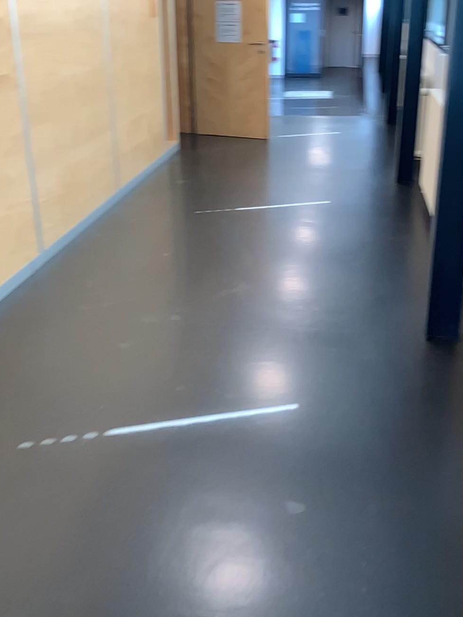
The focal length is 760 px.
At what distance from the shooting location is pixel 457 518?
2.42 metres

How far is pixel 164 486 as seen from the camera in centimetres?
263

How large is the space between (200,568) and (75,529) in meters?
0.44

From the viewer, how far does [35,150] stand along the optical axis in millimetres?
4620

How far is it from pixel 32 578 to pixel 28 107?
9.97 feet

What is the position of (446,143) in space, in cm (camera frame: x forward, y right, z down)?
(341, 97, -75)

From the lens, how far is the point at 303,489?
102 inches

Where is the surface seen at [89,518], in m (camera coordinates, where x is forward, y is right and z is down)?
(2.46, -0.45, 0.67)

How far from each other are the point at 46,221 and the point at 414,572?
3.44m

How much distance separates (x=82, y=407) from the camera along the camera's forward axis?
3121 millimetres

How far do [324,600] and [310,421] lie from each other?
0.94 m

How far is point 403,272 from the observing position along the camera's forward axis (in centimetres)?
446

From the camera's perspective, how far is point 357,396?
315 centimetres

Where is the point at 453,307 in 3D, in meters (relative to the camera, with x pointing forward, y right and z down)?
(3.63, 1.06, 0.00)

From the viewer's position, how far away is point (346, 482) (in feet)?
8.59

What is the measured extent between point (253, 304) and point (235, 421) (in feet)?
3.84

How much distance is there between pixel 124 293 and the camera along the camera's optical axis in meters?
4.27
